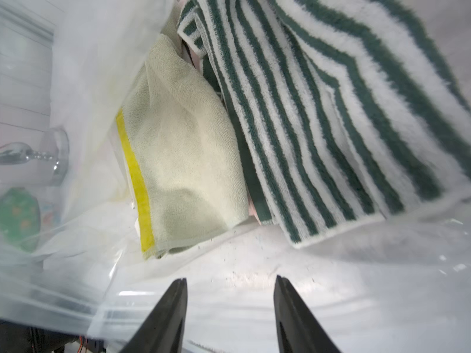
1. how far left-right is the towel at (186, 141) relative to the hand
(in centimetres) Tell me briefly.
Something like 5.0 cm left.
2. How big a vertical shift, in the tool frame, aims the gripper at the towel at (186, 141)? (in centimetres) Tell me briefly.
Looks like 2.4 cm up.
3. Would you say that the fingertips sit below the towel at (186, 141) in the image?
Yes.
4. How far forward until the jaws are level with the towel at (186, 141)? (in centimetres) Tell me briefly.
14.2 cm.
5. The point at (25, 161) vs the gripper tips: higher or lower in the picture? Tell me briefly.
The point at (25, 161) is higher in the picture.
